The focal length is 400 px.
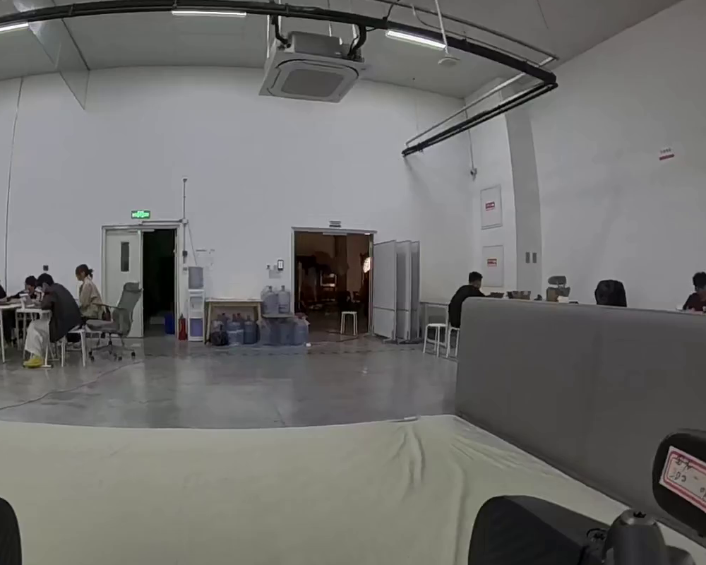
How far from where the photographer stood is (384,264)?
7663 millimetres

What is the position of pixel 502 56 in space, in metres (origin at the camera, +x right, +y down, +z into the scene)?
(1.982, -2.702, 4.352)

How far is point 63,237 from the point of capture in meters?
5.92

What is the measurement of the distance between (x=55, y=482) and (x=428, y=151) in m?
8.99

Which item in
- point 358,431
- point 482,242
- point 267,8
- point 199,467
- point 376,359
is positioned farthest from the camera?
point 482,242

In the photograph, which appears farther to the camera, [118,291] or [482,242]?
[482,242]

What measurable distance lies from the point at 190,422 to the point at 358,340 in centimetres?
489.6

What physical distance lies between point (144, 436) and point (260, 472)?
0.51 meters

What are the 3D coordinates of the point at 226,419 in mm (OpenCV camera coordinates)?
(-969, 1097, 2964)

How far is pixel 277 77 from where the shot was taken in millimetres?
4104

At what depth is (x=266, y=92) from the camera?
4462 mm

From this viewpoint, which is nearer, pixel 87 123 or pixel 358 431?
pixel 358 431

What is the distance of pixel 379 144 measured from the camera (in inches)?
325.49

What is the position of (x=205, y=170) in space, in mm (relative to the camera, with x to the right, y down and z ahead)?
(-2650, -2131, 6950)

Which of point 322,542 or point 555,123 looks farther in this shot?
point 555,123

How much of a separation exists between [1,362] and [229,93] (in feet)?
20.61

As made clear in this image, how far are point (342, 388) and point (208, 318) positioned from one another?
3.38 metres

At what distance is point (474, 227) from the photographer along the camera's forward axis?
902.4 cm

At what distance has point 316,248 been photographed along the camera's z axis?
8534 mm

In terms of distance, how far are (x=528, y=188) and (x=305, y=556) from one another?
8.62 m

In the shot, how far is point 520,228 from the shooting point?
25.931ft

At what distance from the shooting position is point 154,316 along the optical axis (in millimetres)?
6977

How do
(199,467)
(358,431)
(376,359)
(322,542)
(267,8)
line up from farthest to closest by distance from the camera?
(376,359)
(267,8)
(358,431)
(199,467)
(322,542)
